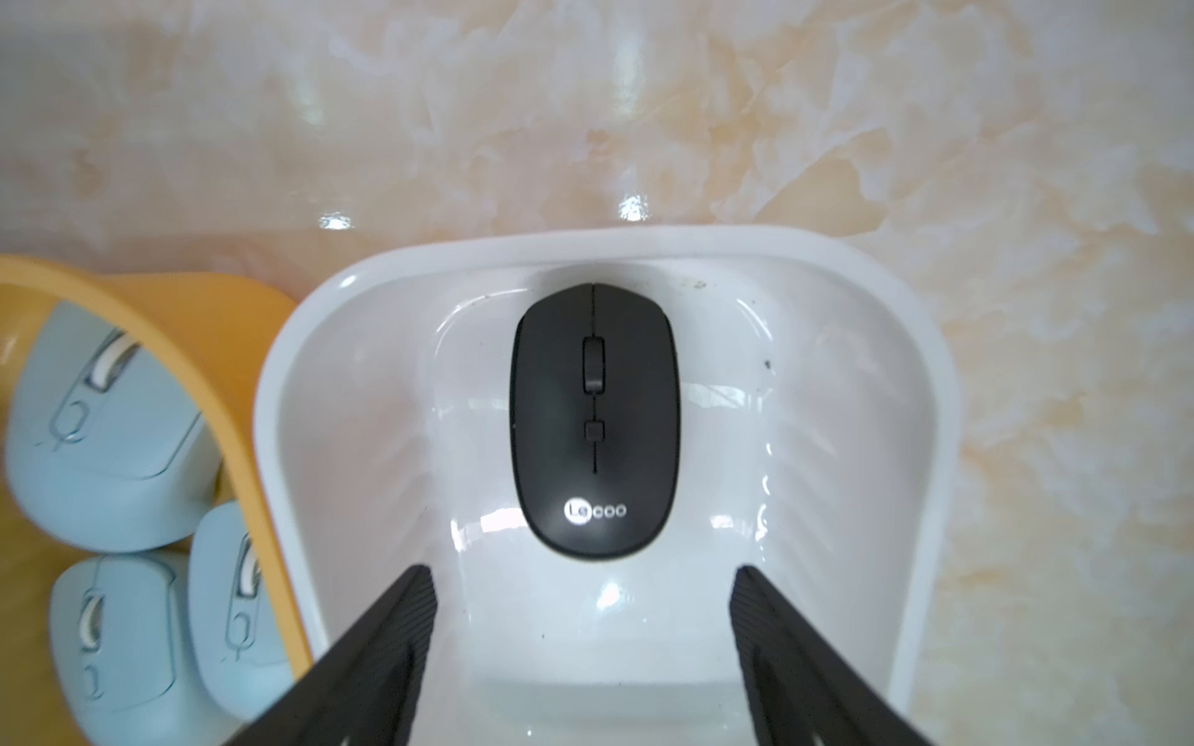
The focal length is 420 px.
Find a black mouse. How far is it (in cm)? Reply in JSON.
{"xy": [594, 377], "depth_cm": 12.9}
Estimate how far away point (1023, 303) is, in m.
0.146
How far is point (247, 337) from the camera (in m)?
0.115
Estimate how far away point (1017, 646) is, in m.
0.188
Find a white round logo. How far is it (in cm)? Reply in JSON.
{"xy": [578, 511], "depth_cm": 13.8}
